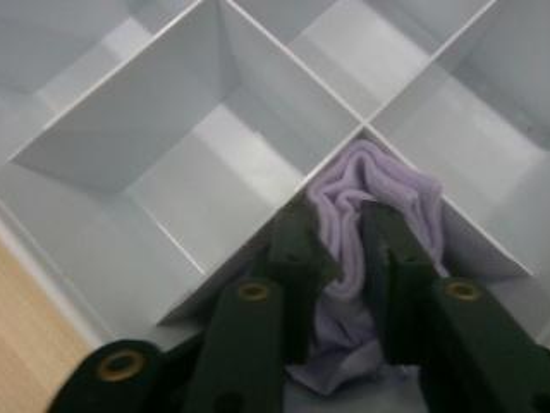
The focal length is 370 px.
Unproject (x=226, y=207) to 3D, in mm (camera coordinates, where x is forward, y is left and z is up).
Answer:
(156, 20, 0)

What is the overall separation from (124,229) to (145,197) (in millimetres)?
20

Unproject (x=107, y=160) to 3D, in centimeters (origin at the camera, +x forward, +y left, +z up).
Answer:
(13.8, 6.0, 1.6)

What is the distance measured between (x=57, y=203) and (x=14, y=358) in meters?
0.084

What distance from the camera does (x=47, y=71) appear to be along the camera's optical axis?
0.166 metres

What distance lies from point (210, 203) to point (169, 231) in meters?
0.020

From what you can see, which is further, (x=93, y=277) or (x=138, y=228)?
(x=138, y=228)

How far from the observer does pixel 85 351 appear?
151 mm

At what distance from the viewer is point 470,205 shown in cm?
14.9

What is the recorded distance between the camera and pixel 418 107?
0.512 feet

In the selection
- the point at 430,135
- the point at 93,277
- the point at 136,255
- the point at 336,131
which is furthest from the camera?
the point at 430,135

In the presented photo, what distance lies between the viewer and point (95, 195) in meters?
0.145

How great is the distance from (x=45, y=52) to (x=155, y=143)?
0.061 m

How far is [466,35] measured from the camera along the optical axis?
12.2 cm

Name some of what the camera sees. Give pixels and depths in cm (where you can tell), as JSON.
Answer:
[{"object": "divided tray", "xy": [66, 250], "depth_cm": 9.1}, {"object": "lilac cloth", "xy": [366, 184]}]

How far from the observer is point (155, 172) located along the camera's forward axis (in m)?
0.160

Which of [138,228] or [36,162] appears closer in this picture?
[36,162]

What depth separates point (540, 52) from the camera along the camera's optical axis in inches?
5.09
